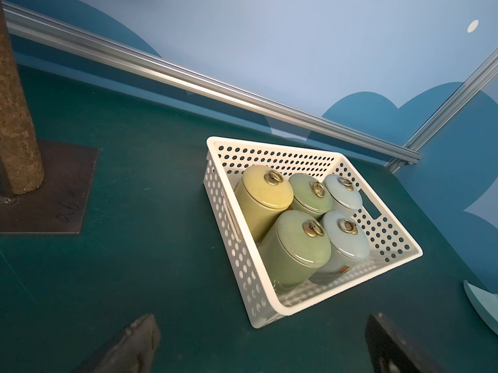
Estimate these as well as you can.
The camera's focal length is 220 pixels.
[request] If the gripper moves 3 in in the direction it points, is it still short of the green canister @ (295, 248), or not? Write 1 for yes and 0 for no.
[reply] 1
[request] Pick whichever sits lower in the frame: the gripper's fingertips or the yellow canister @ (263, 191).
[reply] the gripper's fingertips
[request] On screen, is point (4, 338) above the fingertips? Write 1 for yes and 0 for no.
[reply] 0
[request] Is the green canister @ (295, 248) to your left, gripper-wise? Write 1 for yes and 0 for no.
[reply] 0
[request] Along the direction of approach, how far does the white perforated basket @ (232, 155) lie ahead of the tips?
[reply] about 11.4 in
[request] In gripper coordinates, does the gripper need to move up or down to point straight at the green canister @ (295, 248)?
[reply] down
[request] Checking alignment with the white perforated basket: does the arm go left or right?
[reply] left
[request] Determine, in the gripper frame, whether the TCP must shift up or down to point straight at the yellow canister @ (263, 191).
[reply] down
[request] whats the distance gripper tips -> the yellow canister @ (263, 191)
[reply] about 7.7 in
